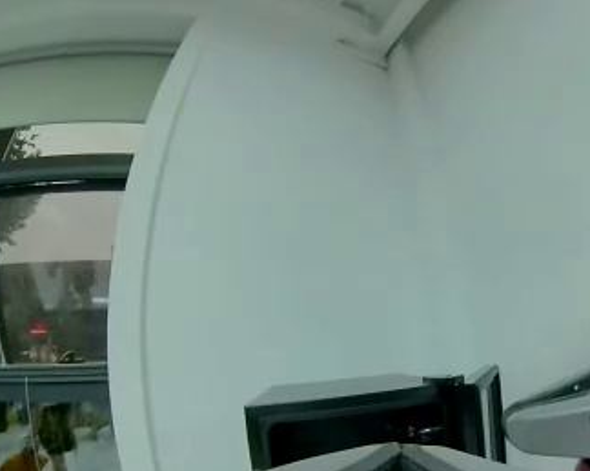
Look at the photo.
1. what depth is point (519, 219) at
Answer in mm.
594 mm
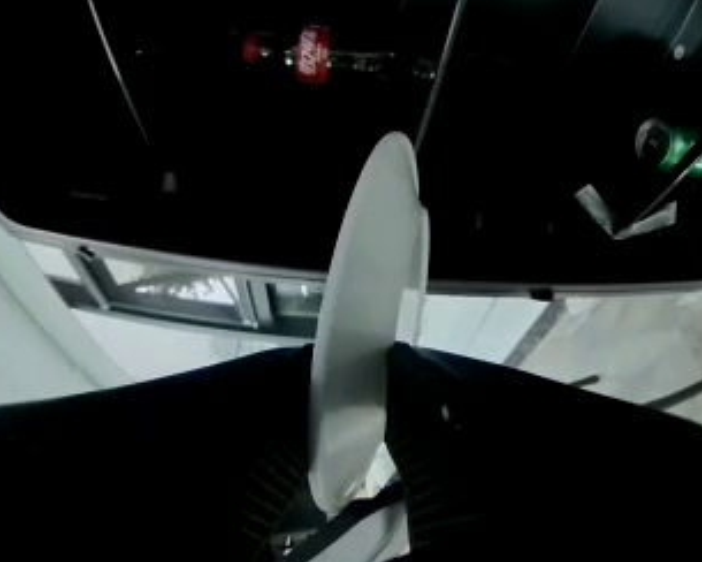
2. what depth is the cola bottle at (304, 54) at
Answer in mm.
273 mm
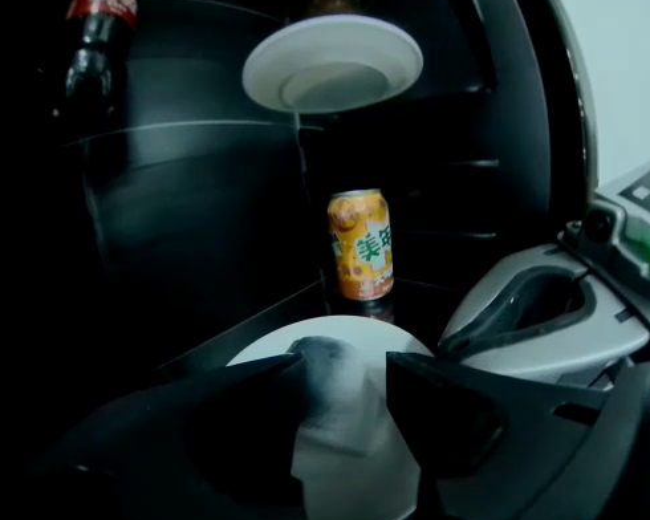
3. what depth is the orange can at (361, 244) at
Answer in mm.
189 mm
